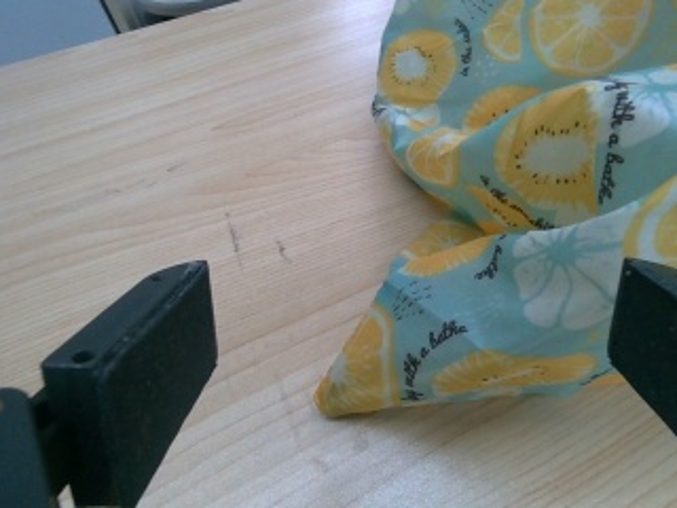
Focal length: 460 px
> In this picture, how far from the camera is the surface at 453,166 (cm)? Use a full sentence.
Seen from the camera, the surface at 453,166 lies at a depth of 20.0 cm.
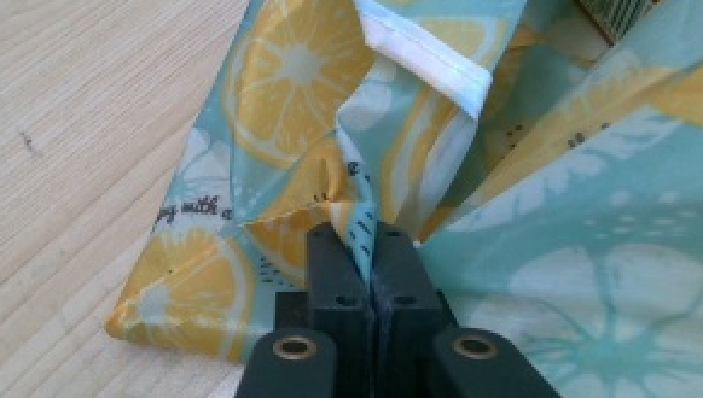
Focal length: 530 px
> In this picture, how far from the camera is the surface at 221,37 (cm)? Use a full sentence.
Seen from the camera, the surface at 221,37 lies at a depth of 18.8 cm.
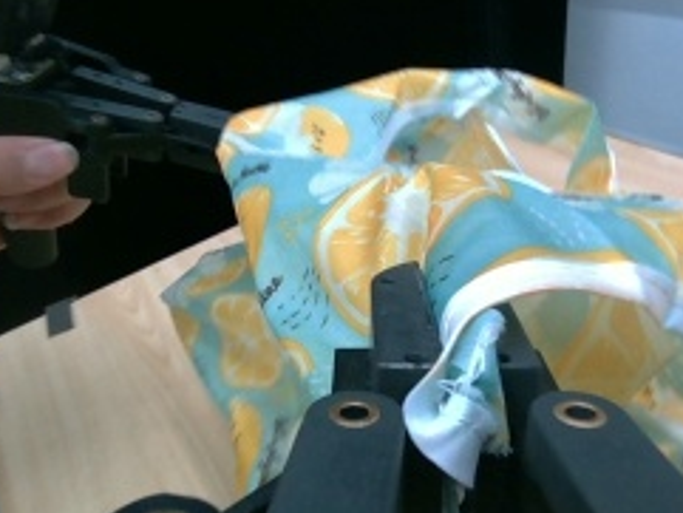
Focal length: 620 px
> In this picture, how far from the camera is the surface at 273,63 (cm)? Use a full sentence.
Seen from the camera, the surface at 273,63 lies at a depth of 124.0 cm.
